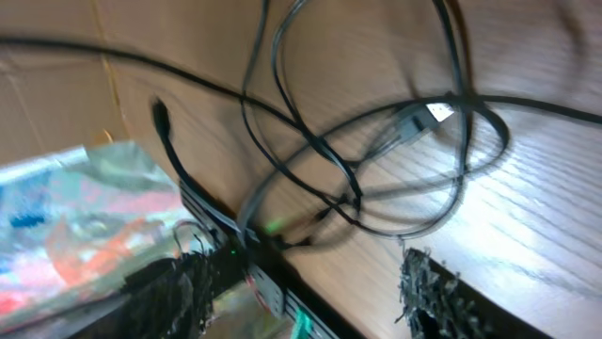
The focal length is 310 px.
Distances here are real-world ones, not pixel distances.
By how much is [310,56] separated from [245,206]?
0.255 meters

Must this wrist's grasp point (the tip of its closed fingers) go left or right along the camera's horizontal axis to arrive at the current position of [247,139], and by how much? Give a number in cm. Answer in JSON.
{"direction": "left", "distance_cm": 6.1}

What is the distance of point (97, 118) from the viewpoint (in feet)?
2.480

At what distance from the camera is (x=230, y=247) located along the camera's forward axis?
44.8 centimetres

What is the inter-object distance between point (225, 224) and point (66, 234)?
64.9 centimetres

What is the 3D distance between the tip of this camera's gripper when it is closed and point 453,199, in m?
0.152

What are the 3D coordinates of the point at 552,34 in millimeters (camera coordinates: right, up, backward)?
(119, 62, -141)

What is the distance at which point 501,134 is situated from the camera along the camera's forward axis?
0.170m

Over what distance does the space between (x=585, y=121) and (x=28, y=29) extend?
856 mm

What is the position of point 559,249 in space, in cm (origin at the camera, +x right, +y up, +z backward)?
(14.6, -4.5, -16.9)

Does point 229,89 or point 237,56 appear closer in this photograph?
point 237,56

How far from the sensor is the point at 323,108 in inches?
10.39

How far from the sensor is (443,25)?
171 millimetres

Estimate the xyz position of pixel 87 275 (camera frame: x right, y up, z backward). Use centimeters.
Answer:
(-65.1, -33.2, -93.6)

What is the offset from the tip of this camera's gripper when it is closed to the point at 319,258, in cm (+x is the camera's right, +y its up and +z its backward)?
(2.4, -6.8, -25.2)

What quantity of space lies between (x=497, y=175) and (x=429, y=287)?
0.137 meters

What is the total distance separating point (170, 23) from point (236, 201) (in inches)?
10.47

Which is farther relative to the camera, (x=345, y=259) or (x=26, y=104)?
(x=26, y=104)

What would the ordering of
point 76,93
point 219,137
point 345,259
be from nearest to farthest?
point 345,259 → point 219,137 → point 76,93

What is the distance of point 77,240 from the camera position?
0.866 metres

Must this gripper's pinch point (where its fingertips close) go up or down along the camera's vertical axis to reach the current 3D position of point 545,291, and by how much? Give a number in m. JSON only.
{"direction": "down", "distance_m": 0.039}

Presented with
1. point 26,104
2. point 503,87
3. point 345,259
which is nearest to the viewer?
point 503,87

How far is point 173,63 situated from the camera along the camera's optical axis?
0.452 metres

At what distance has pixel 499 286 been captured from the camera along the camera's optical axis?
0.662ft

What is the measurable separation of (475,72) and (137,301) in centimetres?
18.9

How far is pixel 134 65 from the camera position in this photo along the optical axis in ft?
1.915
